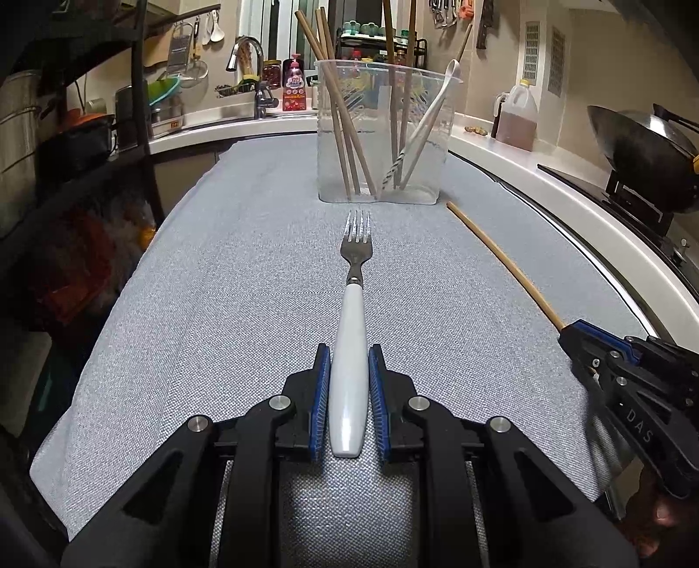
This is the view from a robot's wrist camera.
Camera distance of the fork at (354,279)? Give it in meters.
0.18 m
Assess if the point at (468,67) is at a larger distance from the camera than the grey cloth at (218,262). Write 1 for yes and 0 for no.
1
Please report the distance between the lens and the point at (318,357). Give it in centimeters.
11 cm
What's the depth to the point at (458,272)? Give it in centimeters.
19 cm
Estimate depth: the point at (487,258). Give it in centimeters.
21 cm
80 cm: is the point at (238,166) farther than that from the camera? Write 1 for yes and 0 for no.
0
